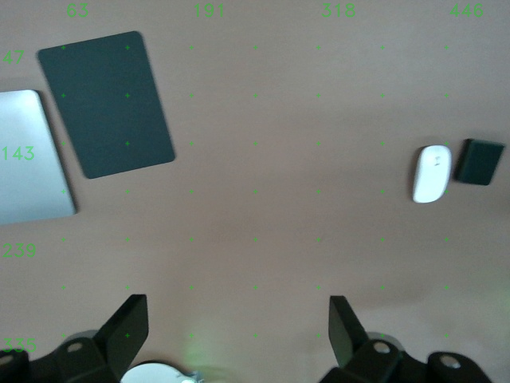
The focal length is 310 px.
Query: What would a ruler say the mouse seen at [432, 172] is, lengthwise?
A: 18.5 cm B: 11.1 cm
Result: B: 11.1 cm
